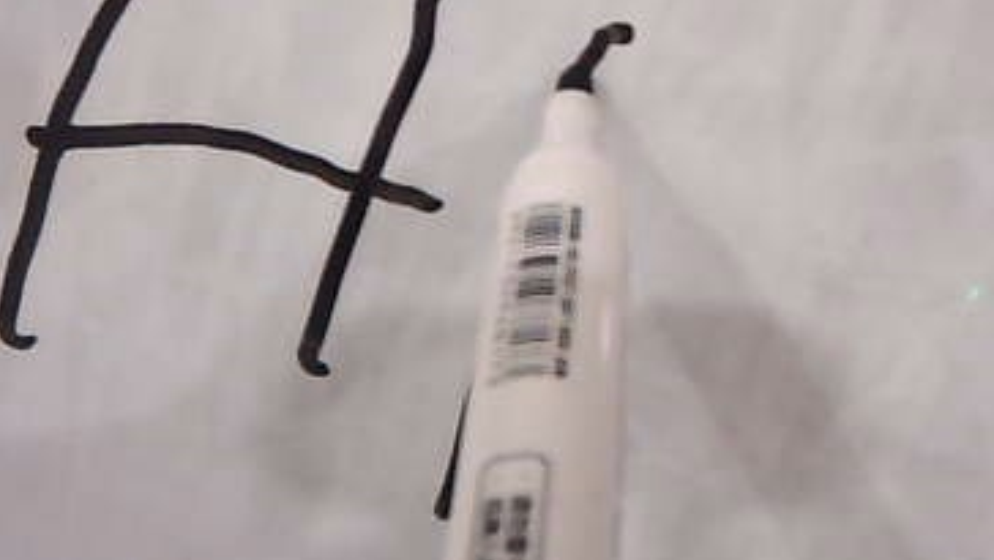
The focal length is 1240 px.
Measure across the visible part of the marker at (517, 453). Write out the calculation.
Physical span: about 1.5 cm
Edge pixels: (454, 450), (621, 460)
Span in pixels = sqrt((621 - 454)^2 + (460 - 450)^2) = 167 px
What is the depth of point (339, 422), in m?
0.183
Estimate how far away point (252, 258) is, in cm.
17.6
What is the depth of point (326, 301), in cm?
17.7
